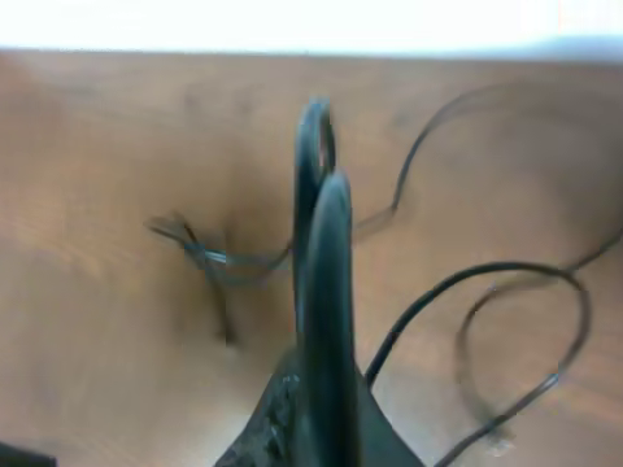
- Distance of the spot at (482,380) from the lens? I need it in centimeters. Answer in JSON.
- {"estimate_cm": 36.4}
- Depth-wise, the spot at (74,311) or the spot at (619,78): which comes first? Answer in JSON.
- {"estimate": "spot at (619,78)"}
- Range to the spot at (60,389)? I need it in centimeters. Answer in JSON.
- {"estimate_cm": 47.6}
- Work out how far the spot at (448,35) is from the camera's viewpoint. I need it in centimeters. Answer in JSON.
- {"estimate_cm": 45.9}
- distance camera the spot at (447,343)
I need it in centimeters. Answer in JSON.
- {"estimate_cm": 38.2}
